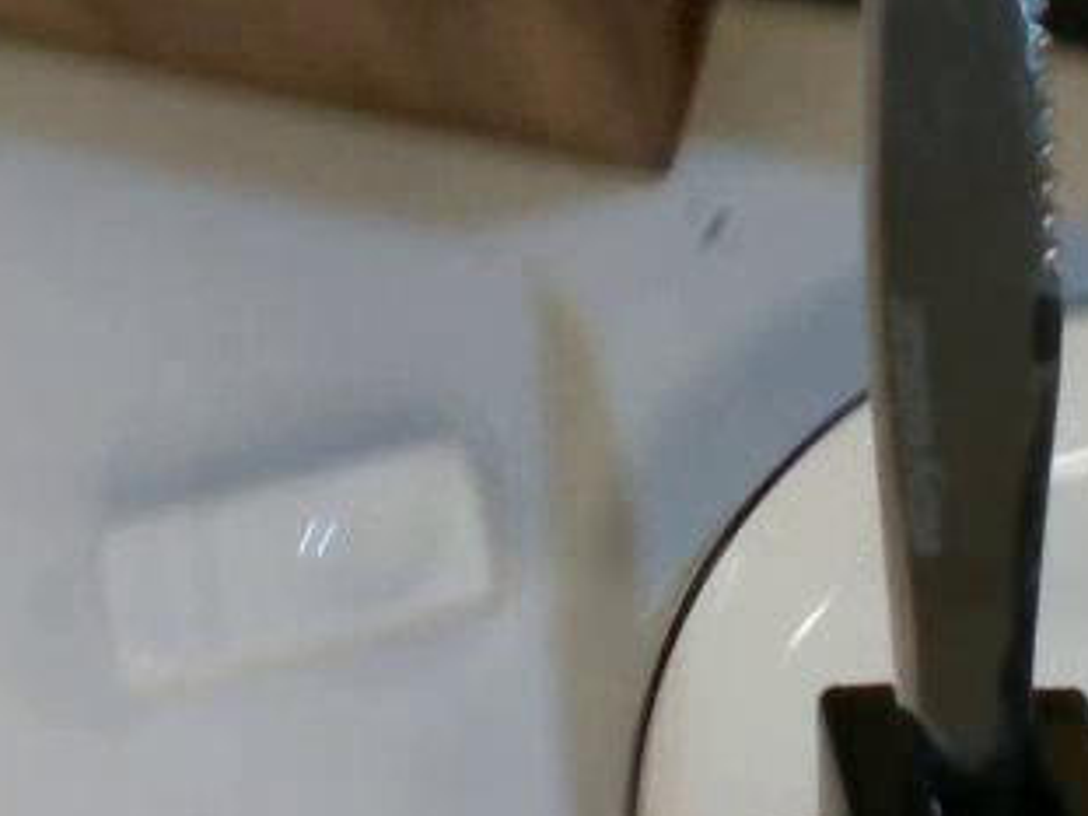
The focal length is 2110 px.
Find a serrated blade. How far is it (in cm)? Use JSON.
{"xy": [953, 8], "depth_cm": 15.1}
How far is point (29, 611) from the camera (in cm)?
41.8
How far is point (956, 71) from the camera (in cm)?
15.2
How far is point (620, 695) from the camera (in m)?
0.398
